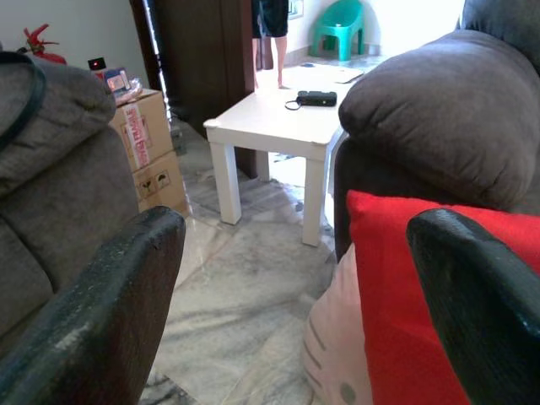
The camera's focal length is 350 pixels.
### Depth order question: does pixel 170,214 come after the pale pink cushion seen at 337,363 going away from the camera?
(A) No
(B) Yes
A

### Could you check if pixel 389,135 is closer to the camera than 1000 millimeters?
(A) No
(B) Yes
B

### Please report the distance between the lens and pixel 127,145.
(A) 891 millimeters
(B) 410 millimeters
A

